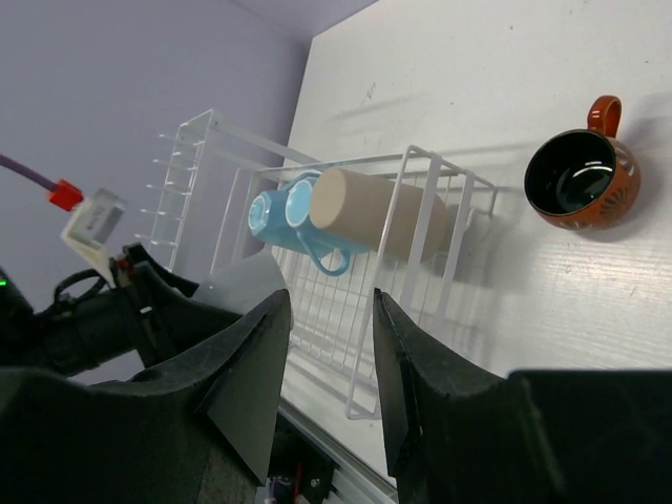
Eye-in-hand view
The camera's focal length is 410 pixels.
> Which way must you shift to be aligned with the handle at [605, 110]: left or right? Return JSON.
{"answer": "right"}
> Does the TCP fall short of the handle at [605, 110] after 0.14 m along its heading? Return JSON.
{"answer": true}
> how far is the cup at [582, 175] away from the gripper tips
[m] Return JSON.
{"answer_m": 0.315}
